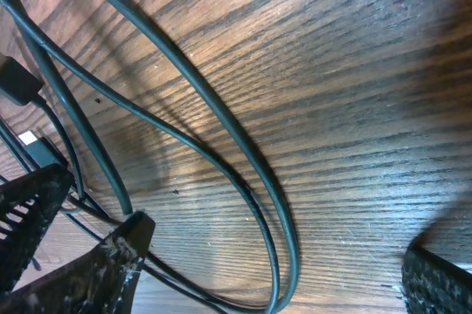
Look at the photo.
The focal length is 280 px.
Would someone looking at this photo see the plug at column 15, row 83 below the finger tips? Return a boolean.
False.
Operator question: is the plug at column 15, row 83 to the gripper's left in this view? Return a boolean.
true
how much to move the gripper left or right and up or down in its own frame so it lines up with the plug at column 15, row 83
Left: 0.118 m; up: 0.048 m.
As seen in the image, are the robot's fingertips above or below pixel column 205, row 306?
Above.
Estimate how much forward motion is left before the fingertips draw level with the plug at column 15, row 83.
Approx. 0.060 m.
